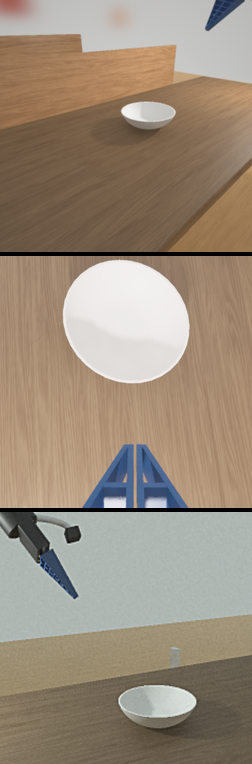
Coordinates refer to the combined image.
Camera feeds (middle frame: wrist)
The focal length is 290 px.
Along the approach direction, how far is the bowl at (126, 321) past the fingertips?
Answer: 31.8 cm
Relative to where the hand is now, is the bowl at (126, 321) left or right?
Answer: Left
